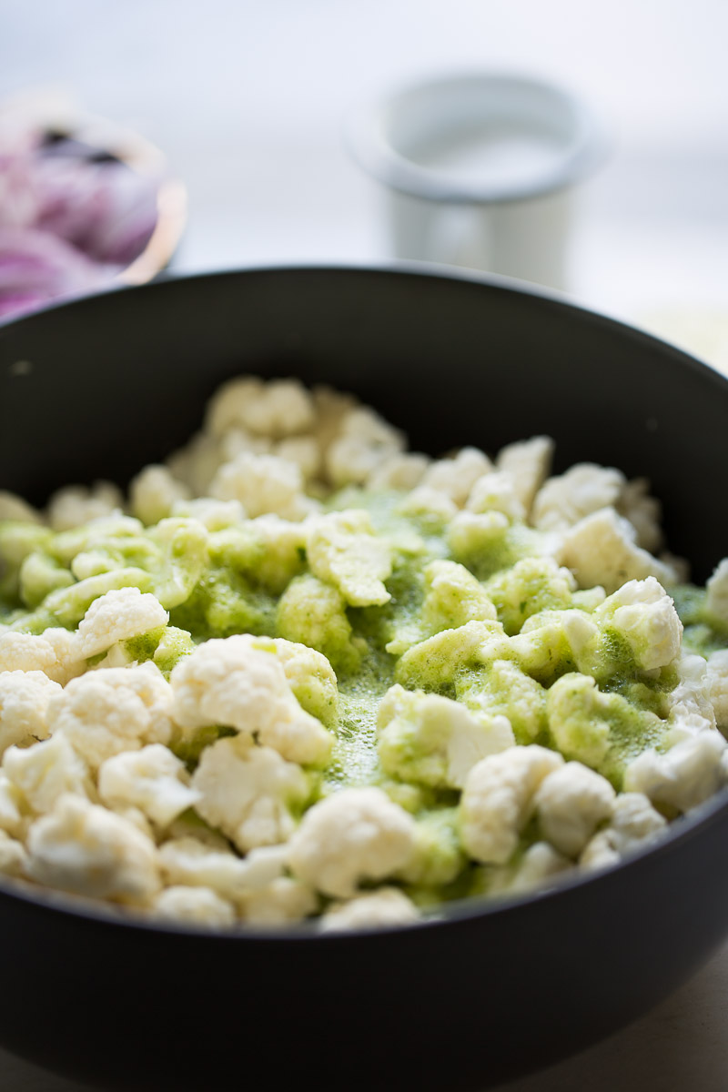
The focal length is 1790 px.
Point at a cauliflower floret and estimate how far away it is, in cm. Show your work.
Position in the image: (247, 697)
Edges: (181, 660), (329, 748)
Span in pixels = √((329 − 181)² + (748 − 660)²) = 172 px
True span ≈ 4.7 cm
Depth = focal length × true span / span in pixels = 1790 × 4.7 / 172 = 48.9 cm
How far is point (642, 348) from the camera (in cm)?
61.7
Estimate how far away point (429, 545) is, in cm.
59.4
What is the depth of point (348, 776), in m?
0.50
